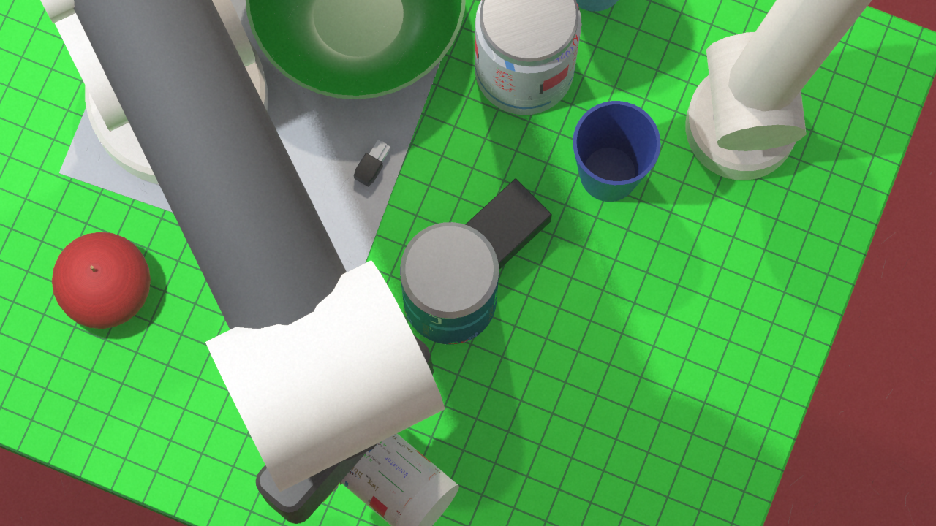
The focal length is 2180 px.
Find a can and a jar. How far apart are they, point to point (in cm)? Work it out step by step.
Can: at (450, 283), depth ≈ 162.8 cm
Jar: at (526, 52), depth ≈ 164.5 cm
Offset in the image plane ≈ 18.3 cm
Depth offset = 164.5 - 162.8 = 1.7 cm
Straight-line distance = sqrt(offset in the image plane^2 + depth offset^2) = sqrt(18.3^2 + 1.7^2) = 18.4 cm
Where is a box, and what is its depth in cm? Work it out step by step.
Location: (510, 220)
Opposite edges: (488, 202), (527, 243)
Span in pixels = sqrt((527 - 488)^2 + (243 - 202)^2) = 57 px
Physical span ≈ 4.5 cm
Depth = focal length * physical span / span in pixels = 2180 * 4.5 / 57 = 172.1 cm
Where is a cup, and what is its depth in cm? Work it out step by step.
Location: (615, 149)
Opposite edges: (606, 101), (628, 194)
Span in pixels = sqrt((628 - 606)^2 + (194 - 101)^2) = 96 px
Physical span ≈ 7.4 cm
Depth = focal length * physical span / span in pixels = 2180 * 7.4 / 96 = 168.0 cm
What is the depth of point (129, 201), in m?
1.756
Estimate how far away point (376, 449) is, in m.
1.598
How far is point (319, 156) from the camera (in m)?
1.763
